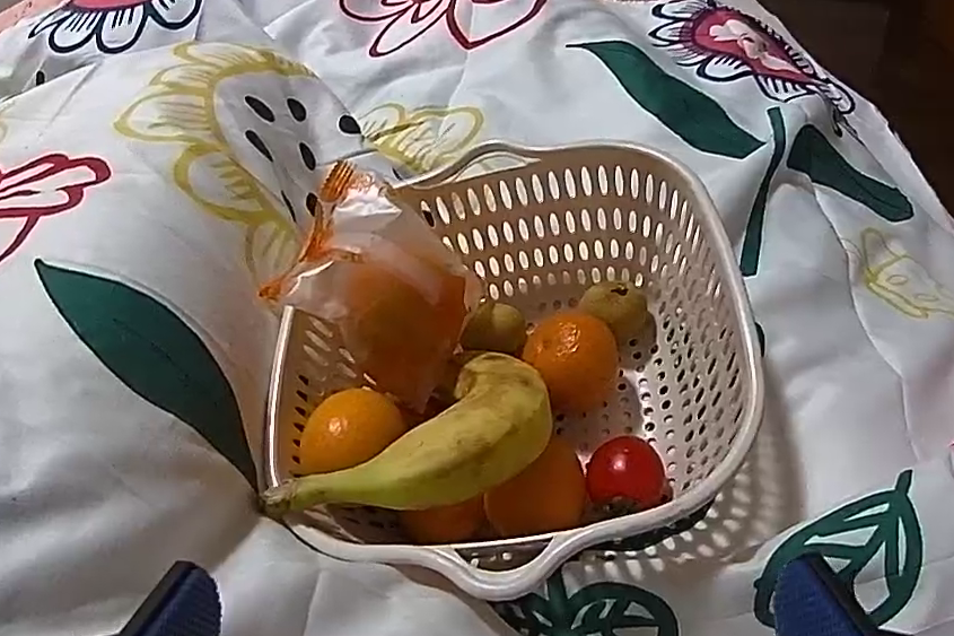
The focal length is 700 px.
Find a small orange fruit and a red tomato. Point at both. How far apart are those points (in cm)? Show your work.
Small orange fruit: at (355, 423), depth: about 23.1 cm
Red tomato: at (624, 479), depth: about 24.2 cm
Offset across the image: about 9.6 cm
Depth offset = 24.2 - 23.1 = 1.1 cm
Total distance = sqrt(offset across the image^2 + depth offset^2) = sqrt(9.6^2 + 1.1^2) = 9.7 cm
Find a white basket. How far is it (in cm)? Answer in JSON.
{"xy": [543, 224], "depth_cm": 29.7}
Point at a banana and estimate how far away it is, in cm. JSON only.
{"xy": [499, 423], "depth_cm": 20.9}
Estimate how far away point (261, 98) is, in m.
0.355
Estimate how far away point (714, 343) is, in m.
0.236
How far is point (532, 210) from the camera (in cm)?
29.3
